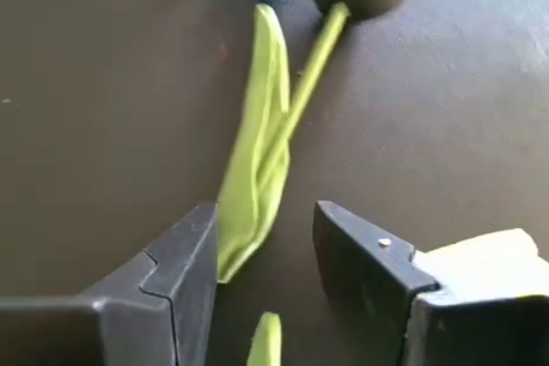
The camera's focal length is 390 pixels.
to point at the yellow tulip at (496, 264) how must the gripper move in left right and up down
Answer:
Right 68 mm, then down 17 mm.
